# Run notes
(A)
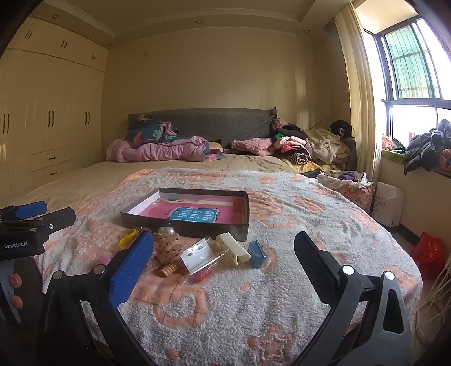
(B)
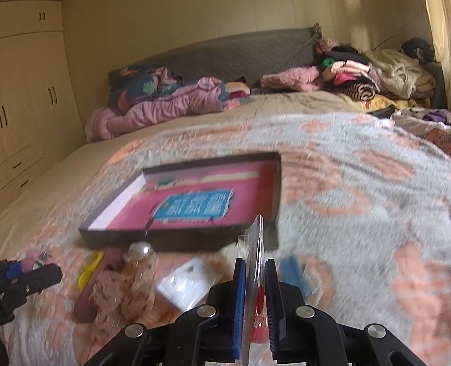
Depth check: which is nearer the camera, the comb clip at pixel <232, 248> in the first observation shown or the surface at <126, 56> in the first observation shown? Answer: comb clip at pixel <232, 248> in the first observation shown
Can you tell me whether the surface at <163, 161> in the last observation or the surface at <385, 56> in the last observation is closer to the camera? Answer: surface at <163, 161> in the last observation
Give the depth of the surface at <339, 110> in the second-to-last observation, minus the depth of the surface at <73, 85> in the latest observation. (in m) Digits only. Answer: -0.57
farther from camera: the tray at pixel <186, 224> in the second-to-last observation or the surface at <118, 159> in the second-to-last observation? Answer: surface at <118, 159> in the second-to-last observation
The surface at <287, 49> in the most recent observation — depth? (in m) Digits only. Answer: 1.81
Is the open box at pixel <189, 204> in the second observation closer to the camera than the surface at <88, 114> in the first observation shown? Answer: yes
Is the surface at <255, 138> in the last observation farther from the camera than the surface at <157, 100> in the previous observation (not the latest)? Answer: no
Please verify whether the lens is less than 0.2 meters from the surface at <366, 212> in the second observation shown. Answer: no
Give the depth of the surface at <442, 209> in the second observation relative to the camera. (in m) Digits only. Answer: 0.22
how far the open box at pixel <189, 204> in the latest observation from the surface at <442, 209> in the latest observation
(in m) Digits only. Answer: 0.40
